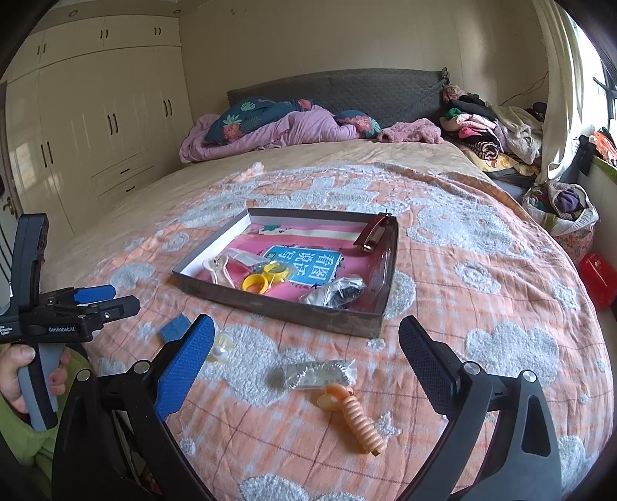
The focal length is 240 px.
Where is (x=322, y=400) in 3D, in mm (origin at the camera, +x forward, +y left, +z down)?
(187, -14, 136)

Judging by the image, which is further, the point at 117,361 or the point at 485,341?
the point at 117,361

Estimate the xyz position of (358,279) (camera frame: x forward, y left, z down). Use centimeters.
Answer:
(27.2, -6.0, 3.0)

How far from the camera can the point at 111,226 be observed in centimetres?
73.3

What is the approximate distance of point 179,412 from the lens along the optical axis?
7.17 inches

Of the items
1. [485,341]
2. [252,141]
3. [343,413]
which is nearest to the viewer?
[343,413]

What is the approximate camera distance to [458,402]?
53 mm

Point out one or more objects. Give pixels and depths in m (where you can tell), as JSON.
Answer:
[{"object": "basket", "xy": [563, 216]}, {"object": "shallow dark box", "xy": [293, 308], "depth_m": 0.252}, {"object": "brown clip", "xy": [372, 231], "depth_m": 0.357}, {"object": "orange spiral hair tie", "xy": [357, 418]}, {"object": "clear bag", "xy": [320, 372]}, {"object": "red box", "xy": [598, 278]}]

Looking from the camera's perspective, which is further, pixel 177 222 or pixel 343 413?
pixel 177 222

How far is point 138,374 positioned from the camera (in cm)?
6.1

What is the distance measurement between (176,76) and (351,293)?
130.35 inches

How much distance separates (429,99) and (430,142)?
28.53 inches

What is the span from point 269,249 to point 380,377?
11.00 inches

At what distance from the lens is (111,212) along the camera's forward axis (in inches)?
37.41

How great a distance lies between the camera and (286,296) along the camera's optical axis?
30.8cm

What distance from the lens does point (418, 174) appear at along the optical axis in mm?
657

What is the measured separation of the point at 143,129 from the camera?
1.833 meters

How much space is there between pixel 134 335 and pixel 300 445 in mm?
281
